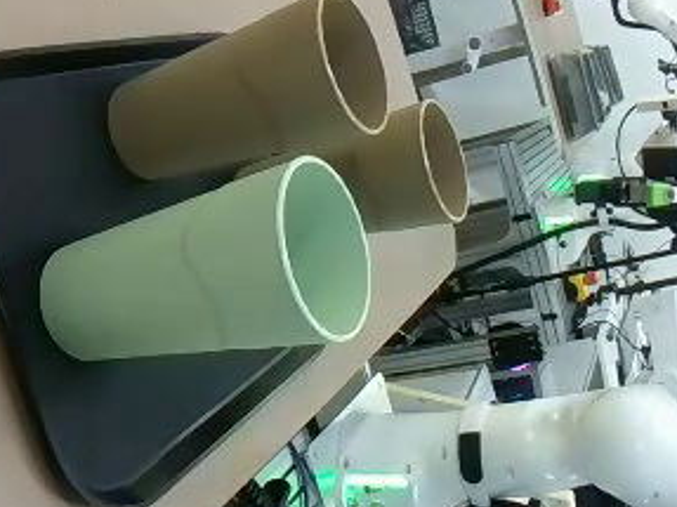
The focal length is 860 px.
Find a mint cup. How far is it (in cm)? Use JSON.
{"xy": [253, 265], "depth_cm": 36.1}
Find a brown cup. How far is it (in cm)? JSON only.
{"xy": [288, 86], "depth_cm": 44.5}
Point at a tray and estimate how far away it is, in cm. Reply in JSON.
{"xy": [38, 175], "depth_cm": 46.0}
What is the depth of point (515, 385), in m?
2.669
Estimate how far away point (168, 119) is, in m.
0.489
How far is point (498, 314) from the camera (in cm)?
257.5
